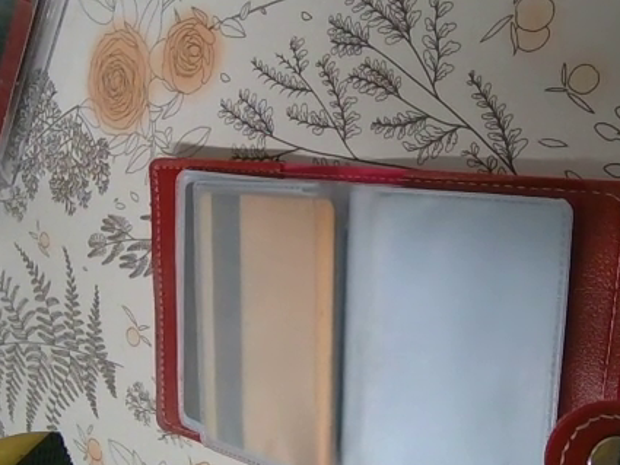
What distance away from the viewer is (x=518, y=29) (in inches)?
5.37

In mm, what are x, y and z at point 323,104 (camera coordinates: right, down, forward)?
(4, -39, 172)

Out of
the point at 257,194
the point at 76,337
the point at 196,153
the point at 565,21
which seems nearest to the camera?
the point at 565,21

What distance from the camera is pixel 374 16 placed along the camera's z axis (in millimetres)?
160

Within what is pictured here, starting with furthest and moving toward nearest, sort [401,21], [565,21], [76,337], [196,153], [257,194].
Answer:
[76,337], [196,153], [257,194], [401,21], [565,21]

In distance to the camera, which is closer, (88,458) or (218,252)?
(218,252)

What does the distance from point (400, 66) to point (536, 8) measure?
38 millimetres

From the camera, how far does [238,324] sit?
187 mm

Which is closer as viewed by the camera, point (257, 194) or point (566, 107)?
point (566, 107)

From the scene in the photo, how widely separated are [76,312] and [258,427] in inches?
4.76

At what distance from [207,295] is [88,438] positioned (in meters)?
0.124

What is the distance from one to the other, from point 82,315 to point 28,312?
0.047 meters

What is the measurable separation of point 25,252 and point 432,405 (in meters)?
0.222

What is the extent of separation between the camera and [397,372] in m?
0.155

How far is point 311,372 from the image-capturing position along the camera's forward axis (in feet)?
0.559

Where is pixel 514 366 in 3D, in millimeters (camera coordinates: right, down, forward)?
(50, 33, 136)

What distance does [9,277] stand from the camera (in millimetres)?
296

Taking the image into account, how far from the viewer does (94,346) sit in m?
0.257

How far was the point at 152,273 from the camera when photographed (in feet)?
0.748

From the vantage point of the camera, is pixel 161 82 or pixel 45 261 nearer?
pixel 161 82

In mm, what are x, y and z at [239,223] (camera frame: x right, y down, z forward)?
(-22, -3, 182)

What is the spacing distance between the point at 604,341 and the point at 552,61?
0.218 ft

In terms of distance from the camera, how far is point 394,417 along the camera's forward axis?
0.157 m
